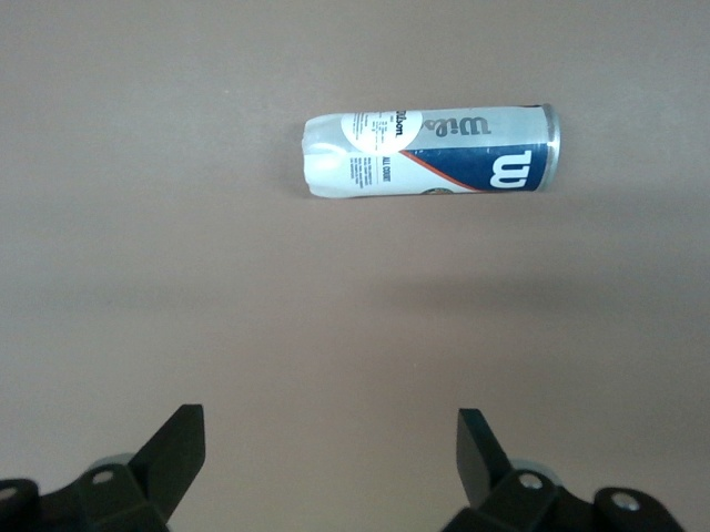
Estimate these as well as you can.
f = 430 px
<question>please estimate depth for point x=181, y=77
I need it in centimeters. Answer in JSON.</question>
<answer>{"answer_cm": 42.6}</answer>
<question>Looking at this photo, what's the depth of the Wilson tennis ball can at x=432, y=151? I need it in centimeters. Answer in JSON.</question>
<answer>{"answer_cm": 35.8}</answer>
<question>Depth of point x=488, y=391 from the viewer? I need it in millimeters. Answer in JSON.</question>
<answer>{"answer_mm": 490}</answer>
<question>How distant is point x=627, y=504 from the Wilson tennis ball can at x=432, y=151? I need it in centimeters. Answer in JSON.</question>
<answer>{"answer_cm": 30.4}</answer>
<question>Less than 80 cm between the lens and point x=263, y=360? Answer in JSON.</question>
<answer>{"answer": true}</answer>
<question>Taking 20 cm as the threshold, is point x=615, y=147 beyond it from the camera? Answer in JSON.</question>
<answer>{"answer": true}</answer>
